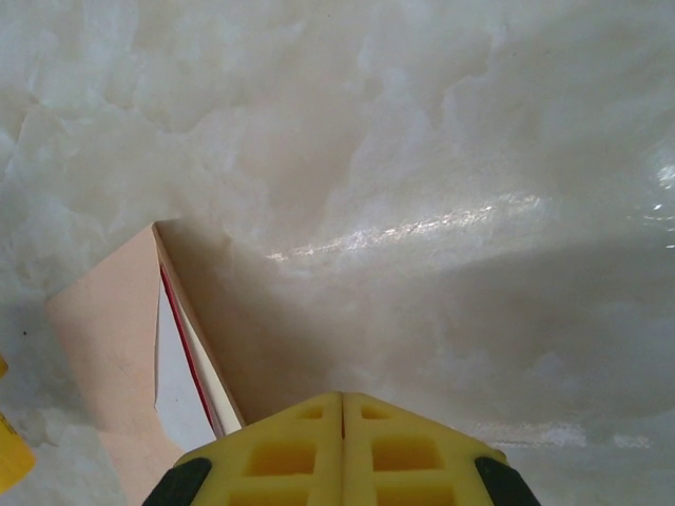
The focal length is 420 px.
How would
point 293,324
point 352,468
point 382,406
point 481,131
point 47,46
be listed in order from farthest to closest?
point 47,46, point 293,324, point 481,131, point 382,406, point 352,468

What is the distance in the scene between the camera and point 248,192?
148 mm

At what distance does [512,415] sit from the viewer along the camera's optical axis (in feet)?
0.391

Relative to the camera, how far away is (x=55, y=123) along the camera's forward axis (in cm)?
19.2

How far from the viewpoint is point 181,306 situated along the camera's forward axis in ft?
0.561

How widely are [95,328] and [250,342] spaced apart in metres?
0.100

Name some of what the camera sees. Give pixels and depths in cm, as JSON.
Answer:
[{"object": "letter", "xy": [176, 371], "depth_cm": 18.2}]

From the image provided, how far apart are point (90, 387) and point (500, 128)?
23.5cm

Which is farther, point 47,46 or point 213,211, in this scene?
point 47,46

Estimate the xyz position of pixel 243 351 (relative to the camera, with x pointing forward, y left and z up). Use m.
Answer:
(0.165, 0.038, -0.037)

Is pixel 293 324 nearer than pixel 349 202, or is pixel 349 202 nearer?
pixel 349 202

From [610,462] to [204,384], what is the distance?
0.145 meters

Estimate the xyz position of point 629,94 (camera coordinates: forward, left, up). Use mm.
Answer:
(92, -66, 37)

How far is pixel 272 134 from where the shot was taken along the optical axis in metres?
0.138

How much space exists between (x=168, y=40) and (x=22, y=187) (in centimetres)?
13.0

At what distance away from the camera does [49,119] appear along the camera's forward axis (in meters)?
0.194

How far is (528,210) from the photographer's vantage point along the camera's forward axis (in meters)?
0.107

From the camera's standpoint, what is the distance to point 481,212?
0.368ft
